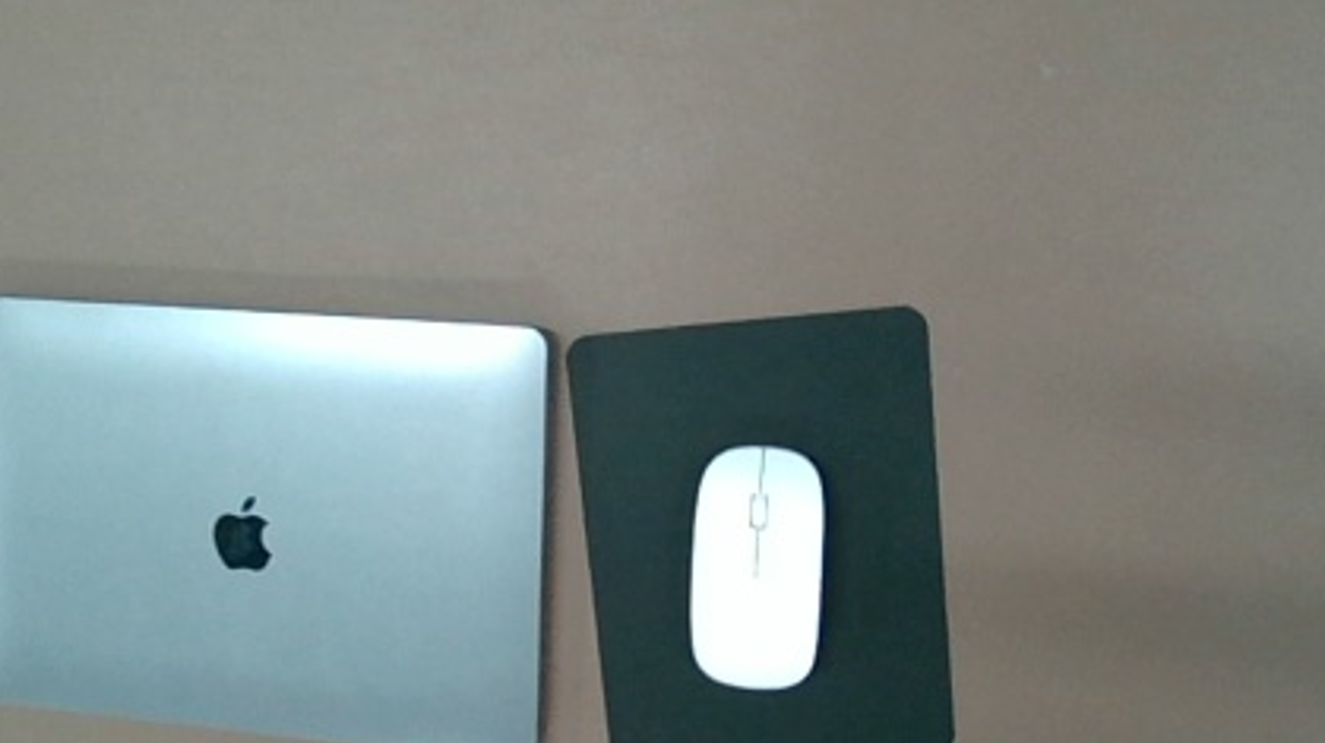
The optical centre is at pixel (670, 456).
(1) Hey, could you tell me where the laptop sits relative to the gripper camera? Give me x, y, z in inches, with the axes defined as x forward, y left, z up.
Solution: (23.5, 8.1, -1.2)
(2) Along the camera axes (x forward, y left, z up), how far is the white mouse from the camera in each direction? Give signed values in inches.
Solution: (21.6, -1.5, -1.8)
